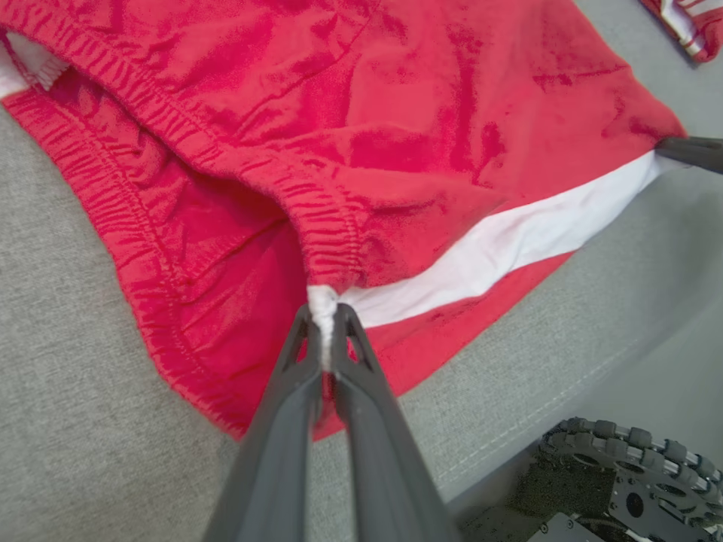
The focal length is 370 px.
(1) Depth difference? the spot at pixel (x=706, y=384) vs. the spot at pixel (x=165, y=53). (Unit: cm) Reply in plain English.
Solution: 50.0 cm farther.
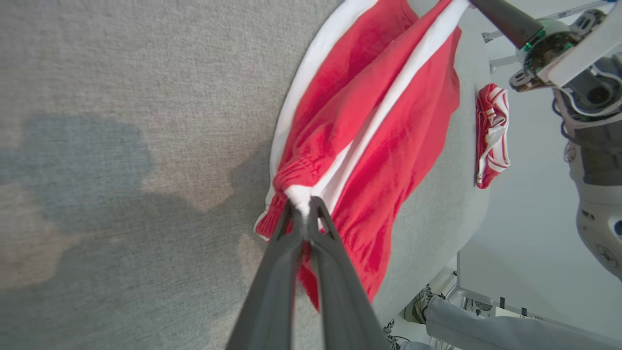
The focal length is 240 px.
(2) Depth difference? the folded red-and-white striped cloth at (x=493, y=133) vs. the spot at pixel (x=100, y=128). (Unit: cm) Reply in plain English.
Solution: 33.2 cm farther.
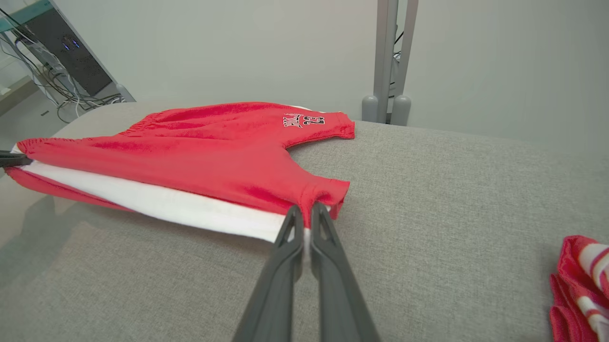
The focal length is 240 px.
(3) Depth difference? the spot at pixel (x=277, y=38) vs. the spot at pixel (x=390, y=147). (Unit: cm) Reply in plain English.
Solution: 24.5 cm farther.
